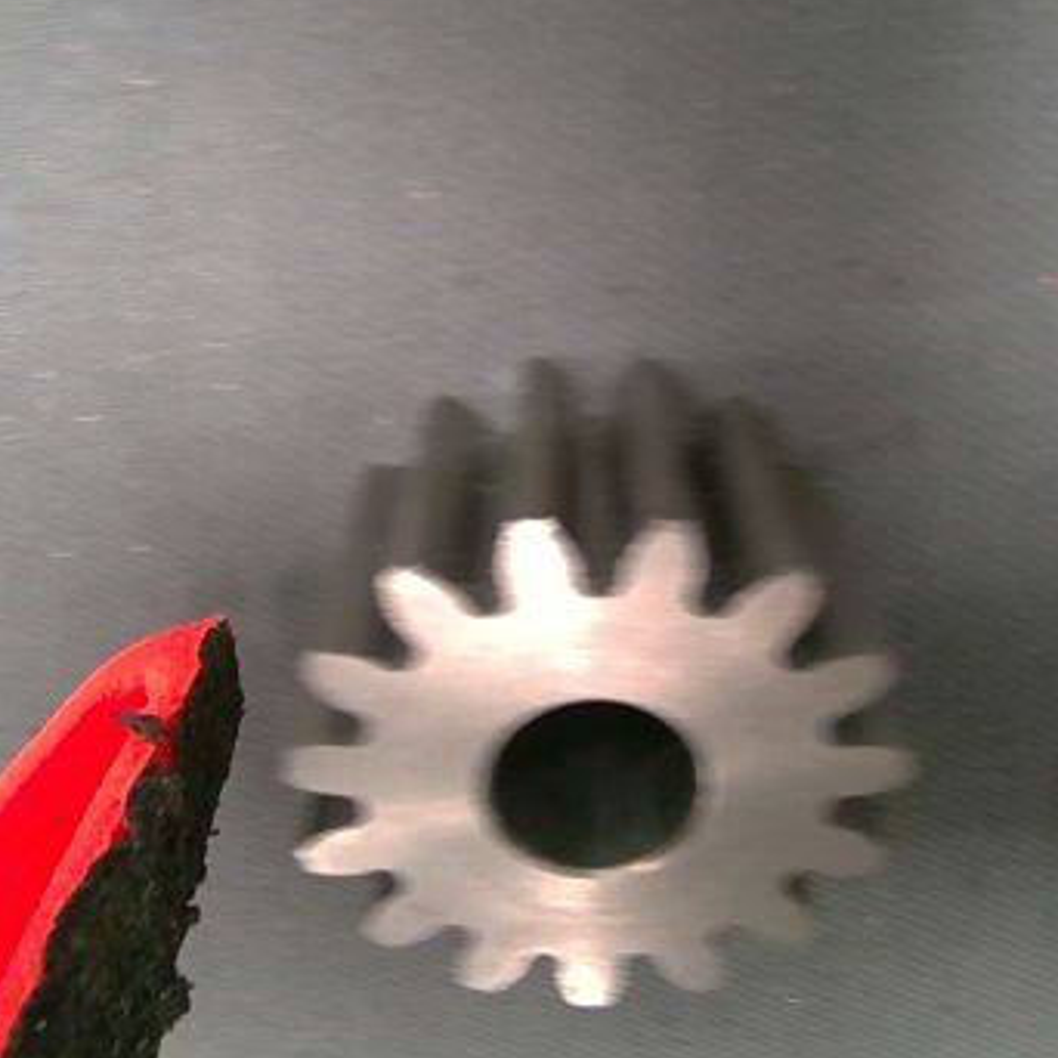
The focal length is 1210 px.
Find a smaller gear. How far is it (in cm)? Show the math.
Location: (601, 759)
Opposite edges: (506, 987), (726, 405)
Size in the image = √((726 - 506)² + (987 - 405)²) = 622 px
Physical size ≈ 4.8 cm
Distance from the camera = focal length · physical size / size in the image = 1210 · 4.8 / 622 = 9.3 cm
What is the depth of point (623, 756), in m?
0.093
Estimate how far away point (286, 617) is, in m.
0.108
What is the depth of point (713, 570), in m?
0.083
